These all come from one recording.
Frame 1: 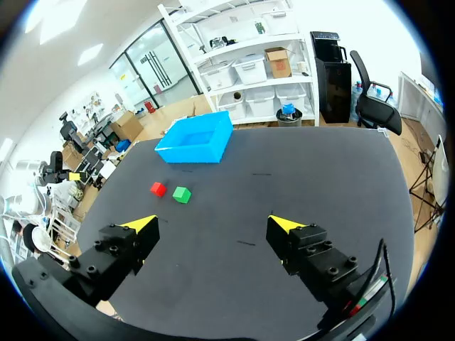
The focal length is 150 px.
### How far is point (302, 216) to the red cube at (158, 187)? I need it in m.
0.4 meters.

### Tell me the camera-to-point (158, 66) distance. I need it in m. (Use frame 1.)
3.0 meters.

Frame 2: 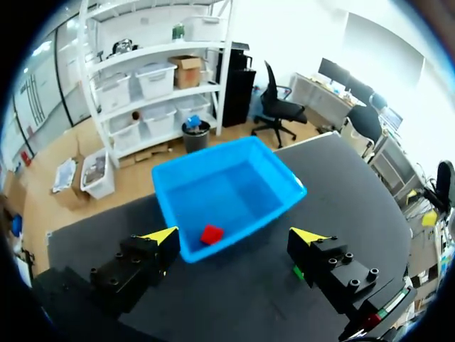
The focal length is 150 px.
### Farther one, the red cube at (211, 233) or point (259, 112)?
Point (259, 112).

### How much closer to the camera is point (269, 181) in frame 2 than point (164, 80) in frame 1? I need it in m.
3.0 meters.

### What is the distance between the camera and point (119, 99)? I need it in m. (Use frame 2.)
0.7 meters.

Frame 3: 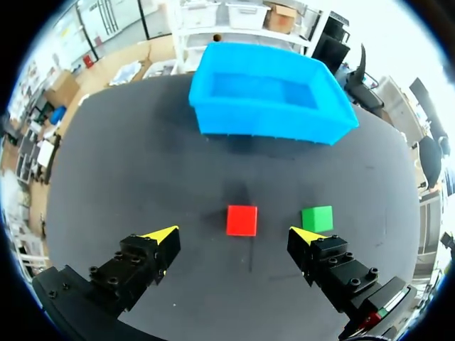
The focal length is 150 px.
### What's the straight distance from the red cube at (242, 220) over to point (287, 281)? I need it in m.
0.1 meters.

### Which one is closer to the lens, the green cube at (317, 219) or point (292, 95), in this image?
The green cube at (317, 219).

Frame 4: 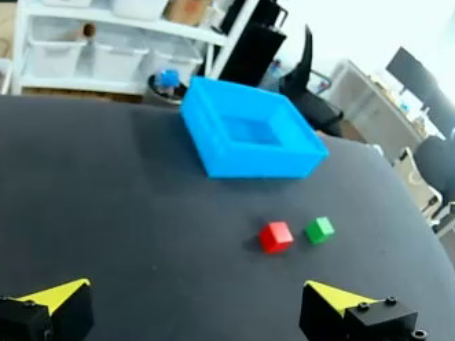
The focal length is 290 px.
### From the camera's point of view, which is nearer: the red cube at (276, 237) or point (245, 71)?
The red cube at (276, 237).

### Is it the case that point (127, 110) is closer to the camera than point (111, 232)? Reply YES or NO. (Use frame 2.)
NO.

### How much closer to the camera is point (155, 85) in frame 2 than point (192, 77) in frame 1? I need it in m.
2.3 meters.

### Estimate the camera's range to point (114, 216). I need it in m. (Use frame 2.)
0.2 meters.

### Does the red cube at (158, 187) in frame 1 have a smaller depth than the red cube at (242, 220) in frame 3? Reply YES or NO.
NO.

